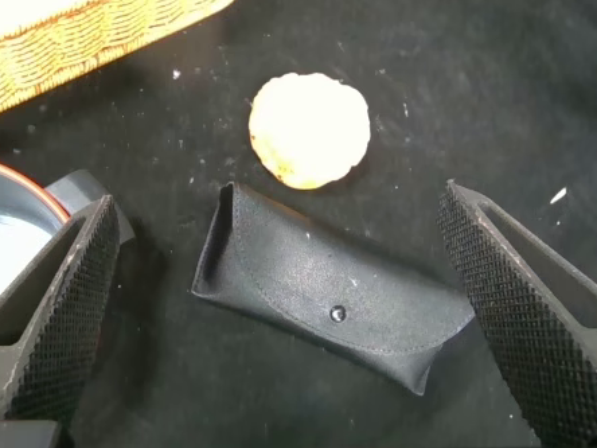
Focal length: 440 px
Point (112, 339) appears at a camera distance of 238 millimetres.
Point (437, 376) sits 301 millimetres from the camera.
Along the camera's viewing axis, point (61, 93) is 261 millimetres out.
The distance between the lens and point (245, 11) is 324 millimetres.
